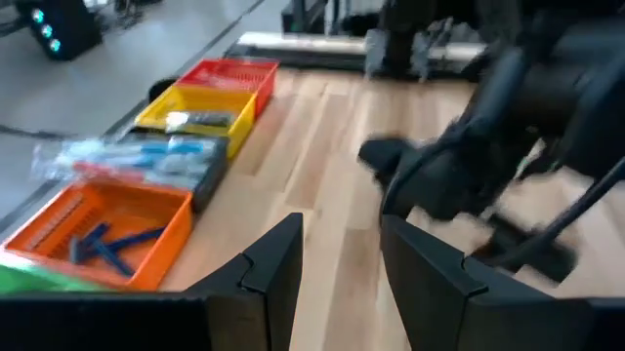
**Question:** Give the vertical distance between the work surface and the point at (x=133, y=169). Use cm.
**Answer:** 5.8 centimeters

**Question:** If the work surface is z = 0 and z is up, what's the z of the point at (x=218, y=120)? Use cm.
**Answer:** 5.9 centimeters

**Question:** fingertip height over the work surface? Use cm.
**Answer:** 21.9 centimeters

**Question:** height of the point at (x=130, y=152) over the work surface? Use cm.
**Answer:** 7.3 centimeters

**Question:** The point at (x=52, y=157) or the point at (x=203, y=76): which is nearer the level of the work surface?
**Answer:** the point at (x=203, y=76)

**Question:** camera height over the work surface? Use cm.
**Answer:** 31.0 centimeters

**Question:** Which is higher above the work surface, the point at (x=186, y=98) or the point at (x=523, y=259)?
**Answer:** the point at (x=523, y=259)

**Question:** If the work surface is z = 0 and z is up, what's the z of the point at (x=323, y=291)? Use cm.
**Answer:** 0.0 centimeters

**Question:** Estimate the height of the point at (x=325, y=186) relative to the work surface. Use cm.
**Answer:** 0.0 centimeters

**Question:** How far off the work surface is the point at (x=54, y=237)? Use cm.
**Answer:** 3.1 centimeters

